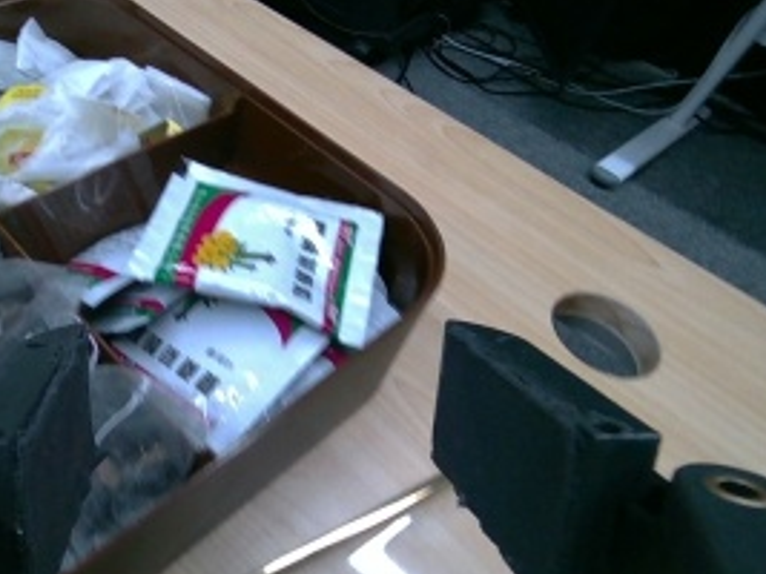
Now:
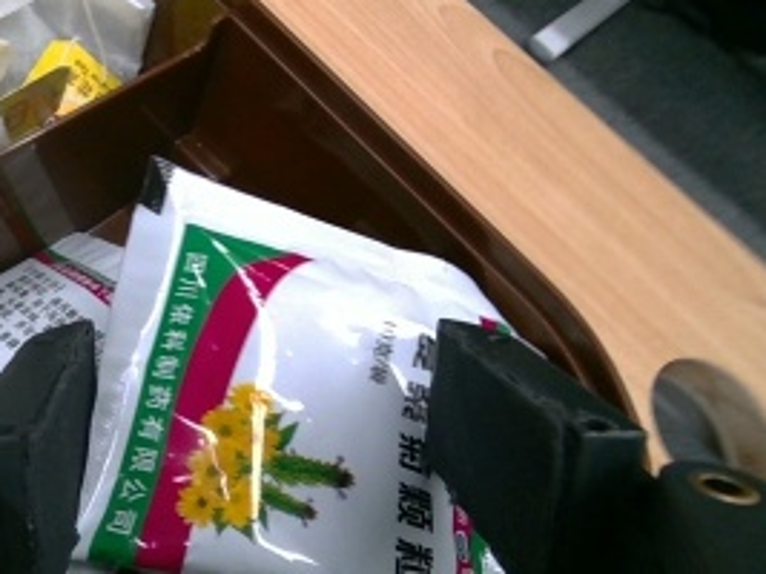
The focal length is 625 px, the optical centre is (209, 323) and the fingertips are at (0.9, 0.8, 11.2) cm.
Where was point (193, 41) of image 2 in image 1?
[225, 109]
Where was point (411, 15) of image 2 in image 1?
[384, 111]
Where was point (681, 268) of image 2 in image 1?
[585, 243]
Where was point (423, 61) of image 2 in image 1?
[391, 134]
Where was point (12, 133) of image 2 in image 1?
[140, 149]
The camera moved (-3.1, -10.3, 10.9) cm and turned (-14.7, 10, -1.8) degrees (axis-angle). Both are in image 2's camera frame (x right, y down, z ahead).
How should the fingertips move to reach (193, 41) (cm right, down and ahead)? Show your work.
Match in image 1: (225, 109)
Lens distortion: small
Corrected for the turn = (225, 109) rotated by (14.7, -10, 1.8) degrees = (120, -97)
Parallax in y = -97 - 41 = -138 px
Pixels from centre = -97 - 323 = -420 px
Depth = (focal length * move down - pixels from centre * move ahead) / parallax = (625 * (-10.3) - (-420) * 10.9) / (-138) = (-6437.5 - (-4578)) / (-138) = -1859.5 / (-138) = 13.5 cm
Right of the camera = (x - centre x) * depth / focal length = (193 - 209) * 13.5 / 625 = -0.3 cm
Down from the camera = (y - centre y) * depth / focal length = (41 - 323) * 13.5 / 625 = -6.1 cm
From the fingertips = (right, down, depth) - fingertips = (-0.3, -6.1, 13.5) - (0.9, 0.8, 11.2) = (-1.2, -6.9, 2.3) cm
Between the fingers? no
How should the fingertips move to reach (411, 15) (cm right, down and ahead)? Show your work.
Match in image 1: (384, 111)
Lens distortion: small
Corrected for the turn = (384, 111) rotated by (14.7, -10, 1.8) degrees = (295, -73)
Parallax in x = 295 - 411 = -116 px
Pixels from centre = 295 - 209 = 86 px
Depth = (focal length * move right - pixels from centre * move ahead) / parallax = (625 * (-3.1) - 86 * 10.9) / (-116) = (-1937.5 - 937.4) / (-116) = -2874.9 / (-116) = 24.8 cm
Right of the camera = (x - centre x) * depth / focal length = (411 - 209) * 24.8 / 625 = 8.0 cm
Down from the camera = (y - centre y) * depth / focal length = (15 - 323) * 24.8 / 625 = -12.2 cm
From the fingertips = (right, down, depth) - fingertips = (8.0, -12.2, 24.8) - (0.9, 0.8, 11.2) = (7.1, -13.0, 13.6) cm
Between the fingers? no
